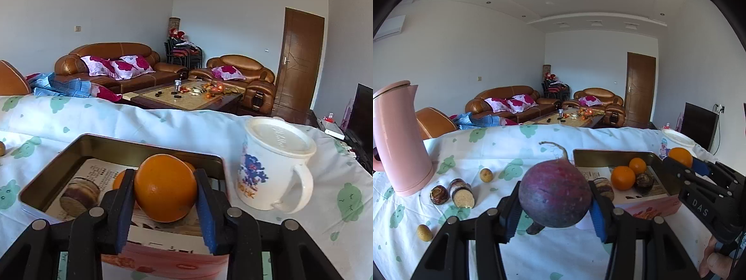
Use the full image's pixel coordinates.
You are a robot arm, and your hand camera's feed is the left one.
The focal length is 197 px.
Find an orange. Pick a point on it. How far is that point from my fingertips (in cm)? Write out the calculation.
Where the fingertips would meet: at (164, 178), depth ≈ 12.9 cm
Orange: at (166, 188), depth ≈ 9.6 cm
Forward = object depth − fingertip depth = 9.6 − 12.9 = -3.3 cm
Right of the fingertips ≈ 0.0 cm
Down from the fingertips ≈ -0.4 cm
Total distance = √(forward² + right² + down²) = √((-3.3)² + 0.0² + (-0.4)²) = 3.3 cm
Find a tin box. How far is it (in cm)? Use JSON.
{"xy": [52, 175], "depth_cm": 20.2}
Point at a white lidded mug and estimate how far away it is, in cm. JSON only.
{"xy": [272, 166], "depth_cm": 18.6}
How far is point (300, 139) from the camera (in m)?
0.212
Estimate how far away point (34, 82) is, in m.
1.227
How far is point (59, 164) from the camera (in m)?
0.216
